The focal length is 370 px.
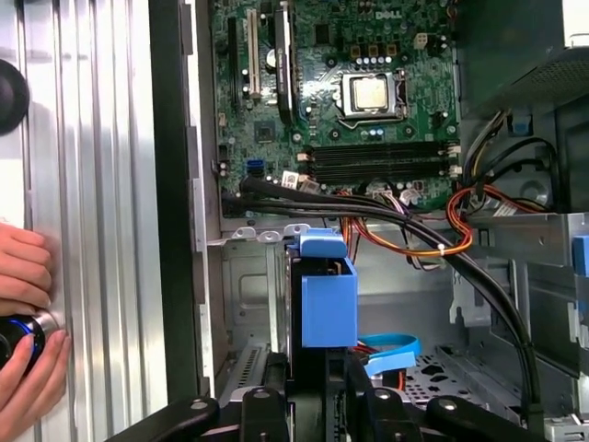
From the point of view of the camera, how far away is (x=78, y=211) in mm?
391

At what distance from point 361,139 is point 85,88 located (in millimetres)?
302

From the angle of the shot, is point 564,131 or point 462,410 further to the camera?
point 564,131

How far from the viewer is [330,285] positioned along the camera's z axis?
0.413 ft

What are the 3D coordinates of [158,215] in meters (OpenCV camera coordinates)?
(-0.080, -0.006, 0.214)

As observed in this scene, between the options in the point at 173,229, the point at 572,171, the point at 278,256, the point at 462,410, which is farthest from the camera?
the point at 572,171

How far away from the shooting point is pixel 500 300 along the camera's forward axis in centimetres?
26.2

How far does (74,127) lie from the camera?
391mm

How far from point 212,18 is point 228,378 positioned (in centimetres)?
34.7

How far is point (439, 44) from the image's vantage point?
369mm

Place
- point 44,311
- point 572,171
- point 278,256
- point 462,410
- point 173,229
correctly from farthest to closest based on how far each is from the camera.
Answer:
point 44,311
point 572,171
point 278,256
point 173,229
point 462,410

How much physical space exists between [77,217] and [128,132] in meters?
0.108

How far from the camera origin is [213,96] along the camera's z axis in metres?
0.367

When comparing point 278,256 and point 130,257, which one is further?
point 130,257

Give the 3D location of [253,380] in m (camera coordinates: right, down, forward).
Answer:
(-0.033, 0.122, 0.286)

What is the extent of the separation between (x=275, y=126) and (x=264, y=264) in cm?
14.2

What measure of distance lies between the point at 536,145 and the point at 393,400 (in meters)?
0.374

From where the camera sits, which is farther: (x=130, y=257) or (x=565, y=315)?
(x=130, y=257)

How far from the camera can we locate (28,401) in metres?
0.349

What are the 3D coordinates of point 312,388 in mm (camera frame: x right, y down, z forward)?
(6, 59, 133)

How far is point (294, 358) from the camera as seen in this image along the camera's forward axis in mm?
132

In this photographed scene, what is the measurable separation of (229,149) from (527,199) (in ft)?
1.004

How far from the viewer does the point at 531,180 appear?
14.75 inches
